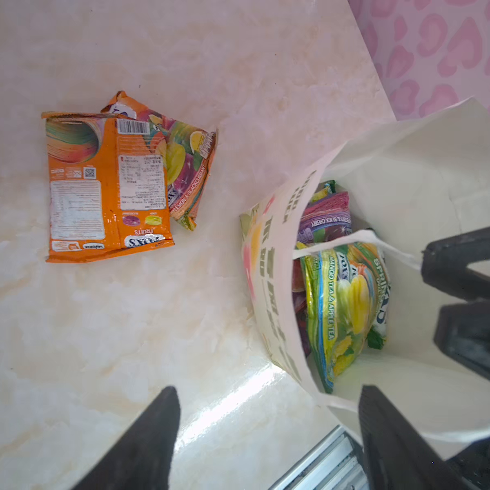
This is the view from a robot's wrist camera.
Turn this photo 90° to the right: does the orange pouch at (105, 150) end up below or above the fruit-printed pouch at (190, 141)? above
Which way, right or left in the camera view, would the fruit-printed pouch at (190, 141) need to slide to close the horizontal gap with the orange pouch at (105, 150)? left
